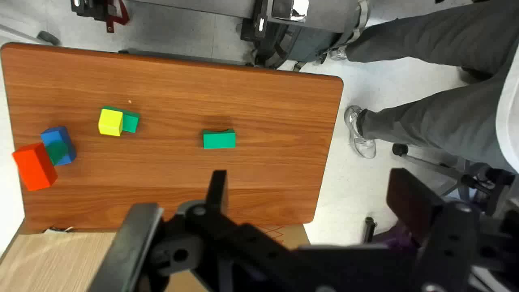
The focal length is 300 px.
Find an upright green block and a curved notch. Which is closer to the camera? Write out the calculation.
Upright green block: at (57, 152), depth ≈ 47.6 cm
Curved notch: at (219, 140), depth ≈ 53.9 cm
Comparison: 47.6 < 53.9
Closer to the camera: upright green block
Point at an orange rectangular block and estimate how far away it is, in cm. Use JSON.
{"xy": [35, 166], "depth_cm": 40.5}
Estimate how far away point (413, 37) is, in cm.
88.5
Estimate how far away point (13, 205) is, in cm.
126.2
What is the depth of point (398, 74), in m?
1.37
